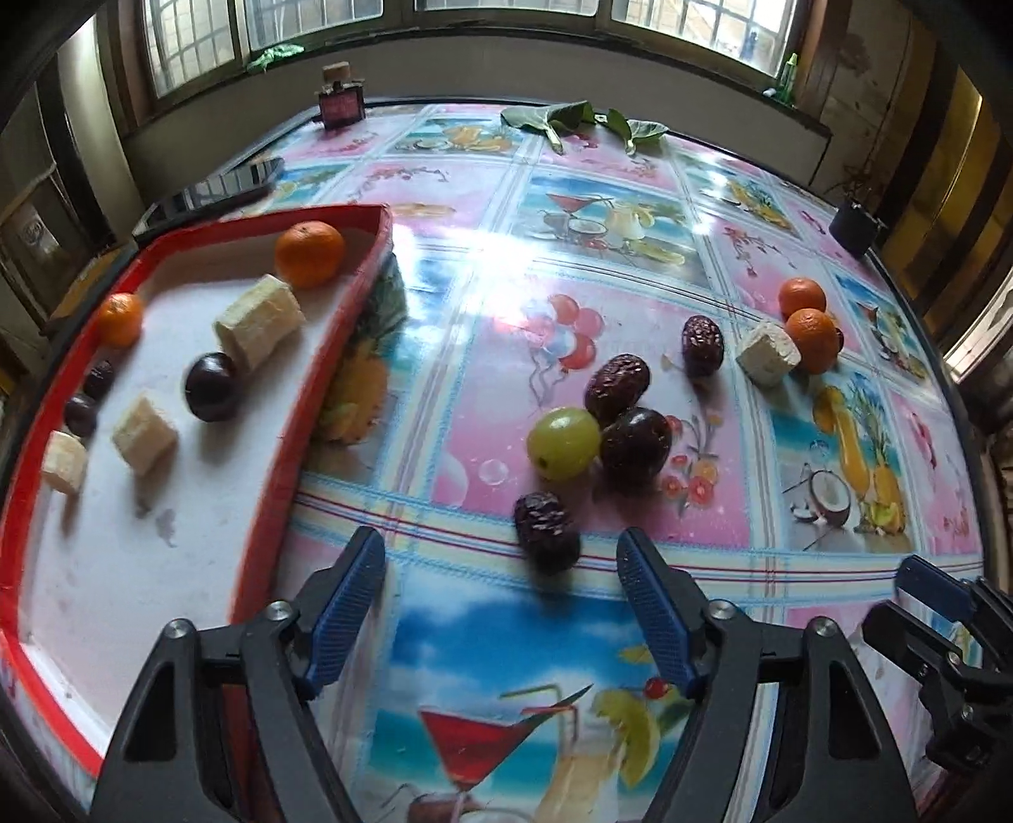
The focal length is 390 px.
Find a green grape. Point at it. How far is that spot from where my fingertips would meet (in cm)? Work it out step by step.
Where the fingertips would meet: pixel (501, 530), depth ≈ 13.1 cm
Green grape: pixel (564, 441), depth ≈ 12.3 cm
Forward = object depth − fingertip depth = 12.3 − 13.1 = -0.8 cm
Right of the fingertips ≈ 2.0 cm
Down from the fingertips ≈ -3.1 cm
Straight-line distance = √(forward² + right² + down²) = √((-0.8)² + 2.0² + (-3.1)²) = 3.8 cm
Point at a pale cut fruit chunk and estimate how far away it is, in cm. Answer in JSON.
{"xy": [265, 313], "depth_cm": 13.8}
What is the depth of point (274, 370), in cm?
15.1
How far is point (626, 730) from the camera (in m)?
0.093
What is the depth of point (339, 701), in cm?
9.4
